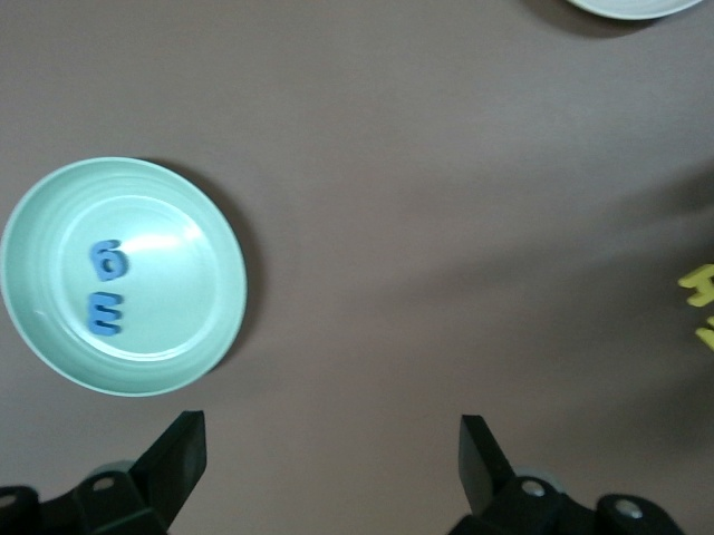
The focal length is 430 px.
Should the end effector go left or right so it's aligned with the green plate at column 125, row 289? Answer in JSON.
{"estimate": "left"}

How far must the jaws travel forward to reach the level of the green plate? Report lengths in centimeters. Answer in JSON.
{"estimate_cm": 21.1}

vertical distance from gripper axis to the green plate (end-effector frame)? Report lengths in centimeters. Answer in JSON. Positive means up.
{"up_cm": 2.9}

